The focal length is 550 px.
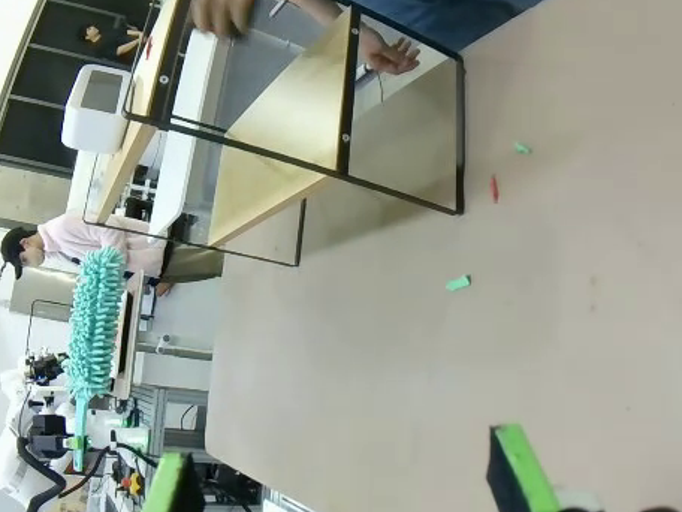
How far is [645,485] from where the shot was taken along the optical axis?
31.4 cm

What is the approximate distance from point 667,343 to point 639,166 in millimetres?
142

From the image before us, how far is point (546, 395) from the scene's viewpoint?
0.436m

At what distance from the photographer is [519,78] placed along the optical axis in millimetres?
518

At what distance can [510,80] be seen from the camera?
0.530 meters

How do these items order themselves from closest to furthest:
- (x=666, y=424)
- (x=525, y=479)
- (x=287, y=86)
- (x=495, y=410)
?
(x=525, y=479) < (x=666, y=424) < (x=495, y=410) < (x=287, y=86)

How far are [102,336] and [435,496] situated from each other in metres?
0.645

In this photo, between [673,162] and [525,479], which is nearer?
[525,479]

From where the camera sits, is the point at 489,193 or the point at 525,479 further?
the point at 489,193

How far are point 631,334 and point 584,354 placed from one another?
0.051m

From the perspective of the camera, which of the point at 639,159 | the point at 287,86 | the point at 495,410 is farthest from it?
the point at 287,86

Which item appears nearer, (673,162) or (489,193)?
(673,162)

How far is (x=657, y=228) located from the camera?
366 mm

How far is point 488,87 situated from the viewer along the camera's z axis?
0.562 metres

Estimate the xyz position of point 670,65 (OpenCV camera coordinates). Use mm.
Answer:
(264, -156, 364)

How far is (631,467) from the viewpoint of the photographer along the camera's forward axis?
33.0 centimetres

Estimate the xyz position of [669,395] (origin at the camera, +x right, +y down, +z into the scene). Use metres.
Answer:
(0.227, 0.092, 0.320)

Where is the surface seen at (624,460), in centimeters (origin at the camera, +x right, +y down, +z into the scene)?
(20.7, 14.4, 34.0)

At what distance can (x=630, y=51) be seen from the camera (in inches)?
15.75

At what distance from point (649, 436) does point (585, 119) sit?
10.61 inches

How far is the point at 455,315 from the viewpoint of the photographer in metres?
0.556

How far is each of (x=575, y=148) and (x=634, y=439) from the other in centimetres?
24.9

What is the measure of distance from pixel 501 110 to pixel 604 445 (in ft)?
1.120
